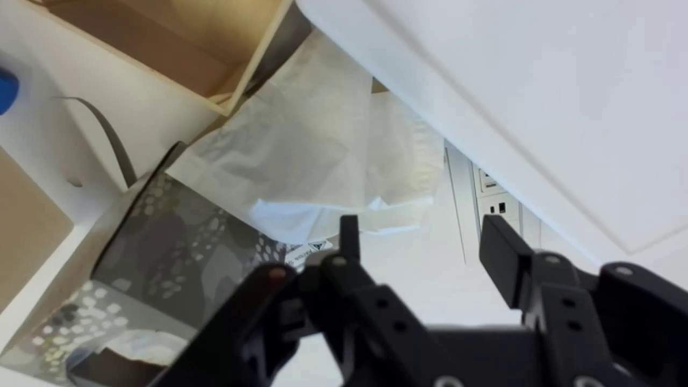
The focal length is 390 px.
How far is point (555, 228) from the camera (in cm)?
28.0
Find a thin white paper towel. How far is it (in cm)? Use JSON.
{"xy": [323, 153], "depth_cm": 26.2}
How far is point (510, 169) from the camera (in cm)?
24.6
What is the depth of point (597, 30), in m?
0.195
